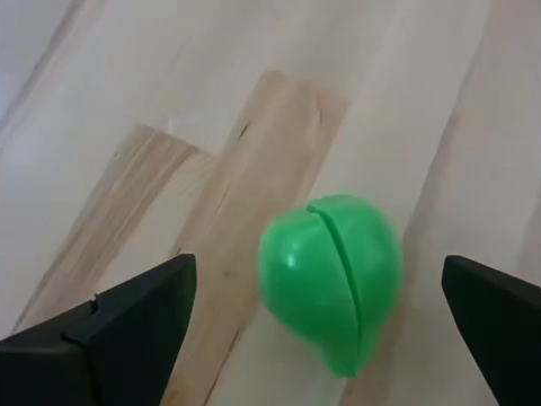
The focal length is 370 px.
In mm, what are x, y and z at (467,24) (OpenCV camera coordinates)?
(97, -88, 175)

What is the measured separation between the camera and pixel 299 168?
161 mm

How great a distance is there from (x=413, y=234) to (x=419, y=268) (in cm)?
1.5

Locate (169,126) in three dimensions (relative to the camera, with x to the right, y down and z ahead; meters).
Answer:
(-0.045, -0.034, 0.167)

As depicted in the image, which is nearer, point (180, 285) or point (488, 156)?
point (180, 285)

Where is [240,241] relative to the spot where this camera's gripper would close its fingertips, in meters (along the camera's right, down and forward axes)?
(-0.028, -0.004, 0.046)

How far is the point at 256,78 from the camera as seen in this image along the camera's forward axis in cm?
17.1

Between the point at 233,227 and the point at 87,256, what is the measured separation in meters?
0.062

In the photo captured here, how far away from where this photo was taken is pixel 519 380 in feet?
0.244

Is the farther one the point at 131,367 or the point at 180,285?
the point at 180,285

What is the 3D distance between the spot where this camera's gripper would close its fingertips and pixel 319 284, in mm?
5

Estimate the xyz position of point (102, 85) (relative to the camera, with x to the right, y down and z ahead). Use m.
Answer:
(-0.078, -0.055, 0.173)

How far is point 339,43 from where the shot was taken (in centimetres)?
17.4

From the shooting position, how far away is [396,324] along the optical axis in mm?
145

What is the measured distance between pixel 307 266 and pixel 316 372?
0.057 meters

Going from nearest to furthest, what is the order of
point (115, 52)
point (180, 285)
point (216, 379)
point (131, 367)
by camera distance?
point (131, 367) → point (180, 285) → point (216, 379) → point (115, 52)

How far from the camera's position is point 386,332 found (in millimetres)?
145

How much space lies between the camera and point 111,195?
0.529ft

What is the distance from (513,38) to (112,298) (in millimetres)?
205

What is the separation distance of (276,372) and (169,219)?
7.7 cm

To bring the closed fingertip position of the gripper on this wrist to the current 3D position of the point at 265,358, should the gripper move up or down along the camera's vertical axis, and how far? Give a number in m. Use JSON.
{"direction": "down", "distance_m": 0.042}

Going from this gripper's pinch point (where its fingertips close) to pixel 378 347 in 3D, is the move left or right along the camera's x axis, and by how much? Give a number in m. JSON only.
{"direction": "right", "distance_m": 0.028}

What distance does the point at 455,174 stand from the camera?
0.519 feet

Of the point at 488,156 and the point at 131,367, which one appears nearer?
the point at 131,367

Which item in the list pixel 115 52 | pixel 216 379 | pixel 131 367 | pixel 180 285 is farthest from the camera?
pixel 115 52

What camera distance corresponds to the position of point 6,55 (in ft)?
0.584

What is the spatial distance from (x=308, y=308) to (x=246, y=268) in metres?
0.047
